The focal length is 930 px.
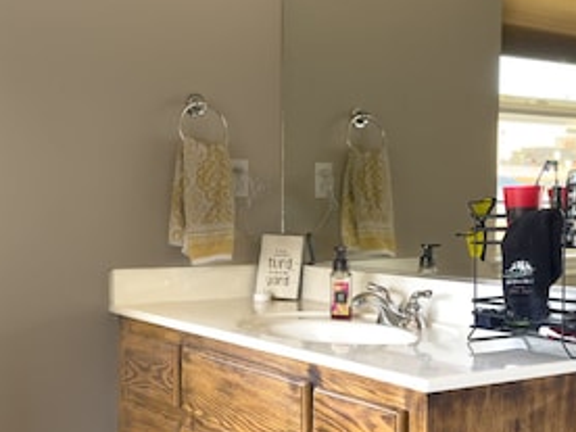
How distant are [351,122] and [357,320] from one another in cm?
59

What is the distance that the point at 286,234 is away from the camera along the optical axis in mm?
2810

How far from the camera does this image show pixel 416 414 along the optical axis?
5.04 ft

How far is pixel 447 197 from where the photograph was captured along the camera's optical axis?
90.4 inches

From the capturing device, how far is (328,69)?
8.94 ft

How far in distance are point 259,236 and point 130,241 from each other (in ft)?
1.37

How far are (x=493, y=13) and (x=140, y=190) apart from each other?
108 centimetres

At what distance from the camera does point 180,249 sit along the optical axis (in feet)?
8.85

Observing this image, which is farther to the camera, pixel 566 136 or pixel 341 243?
pixel 341 243

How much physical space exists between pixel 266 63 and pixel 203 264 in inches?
25.5

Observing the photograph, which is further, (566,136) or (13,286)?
(13,286)

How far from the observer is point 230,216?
8.89 ft

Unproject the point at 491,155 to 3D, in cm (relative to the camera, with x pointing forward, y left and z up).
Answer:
(218, -48, 14)

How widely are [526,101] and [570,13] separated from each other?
21 cm

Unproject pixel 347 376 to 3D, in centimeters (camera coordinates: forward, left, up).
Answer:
(169, -11, -30)

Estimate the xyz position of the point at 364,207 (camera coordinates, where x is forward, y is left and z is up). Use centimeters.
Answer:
(259, -21, 2)

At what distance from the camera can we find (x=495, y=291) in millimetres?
2135

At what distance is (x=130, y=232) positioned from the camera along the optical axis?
262 centimetres

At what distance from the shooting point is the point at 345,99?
8.73 feet

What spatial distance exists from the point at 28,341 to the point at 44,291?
140mm

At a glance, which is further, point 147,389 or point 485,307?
point 147,389
